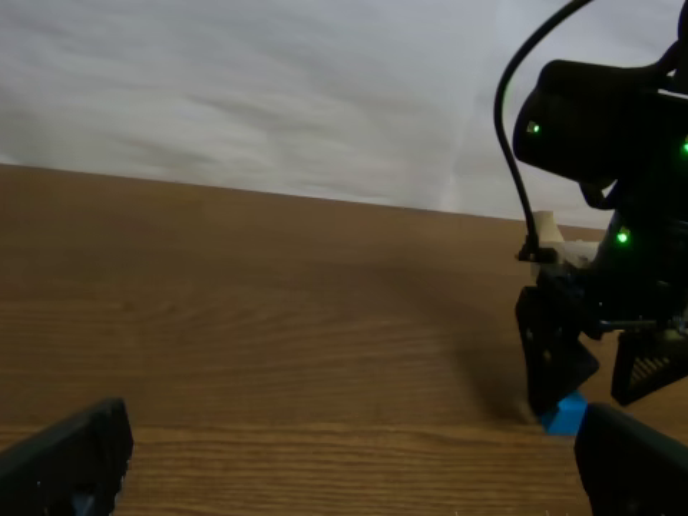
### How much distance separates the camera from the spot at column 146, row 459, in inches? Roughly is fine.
11

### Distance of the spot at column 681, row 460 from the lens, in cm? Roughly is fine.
7

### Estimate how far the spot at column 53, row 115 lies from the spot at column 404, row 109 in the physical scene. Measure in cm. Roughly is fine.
42

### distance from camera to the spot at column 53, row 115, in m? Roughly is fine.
0.55

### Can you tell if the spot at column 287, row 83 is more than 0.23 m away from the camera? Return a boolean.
true

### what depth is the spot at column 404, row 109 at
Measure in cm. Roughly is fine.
59

